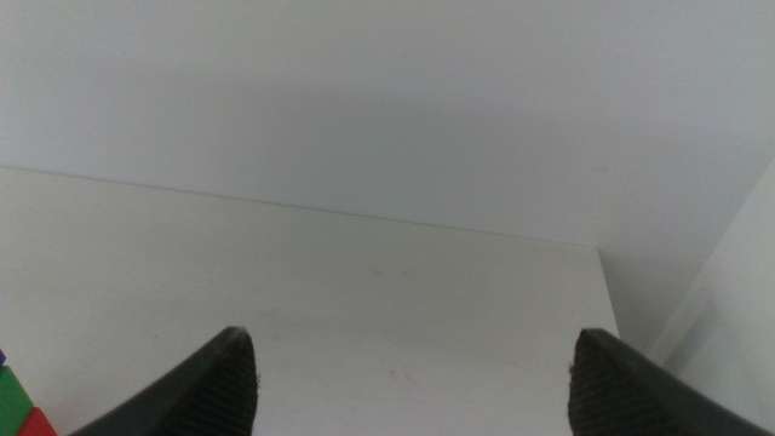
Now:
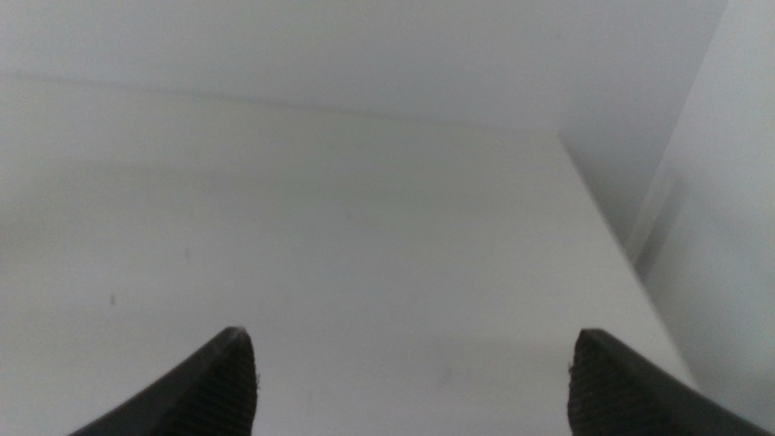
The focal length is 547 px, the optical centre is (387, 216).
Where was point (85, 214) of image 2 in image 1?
hidden
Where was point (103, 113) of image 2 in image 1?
[175, 262]
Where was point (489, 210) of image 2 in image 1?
[516, 385]
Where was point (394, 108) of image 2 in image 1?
[435, 232]
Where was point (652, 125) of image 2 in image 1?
[688, 254]
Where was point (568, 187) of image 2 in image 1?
hidden
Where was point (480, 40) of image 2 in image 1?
[520, 182]
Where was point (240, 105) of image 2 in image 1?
[294, 242]
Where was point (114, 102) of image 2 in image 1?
[184, 246]
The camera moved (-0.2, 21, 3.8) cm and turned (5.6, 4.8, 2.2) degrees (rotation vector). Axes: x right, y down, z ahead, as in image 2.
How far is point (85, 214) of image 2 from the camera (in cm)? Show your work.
Match in image 1: hidden, so can't triangulate
Depth by eye ≈ 38.8 cm
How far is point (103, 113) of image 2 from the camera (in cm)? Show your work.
Match in image 1: (175, 262)
Lens distortion: small
Corrected for the turn = (175, 262) rotated by (-5.6, -4.8, -2.2) degrees = (120, 329)
Parallax in y = 329 − 113 = 216 px
Pixels from centre = 329 − 216 = 113 px
Depth = (focal length × move down − pixels from centre × move ahead) ÷ parallax = (547 × 21 − 113 × 3.8) ÷ 216 = (11487 − 429.4) ÷ 216 = 11057.6 ÷ 216 = 51.2 cm
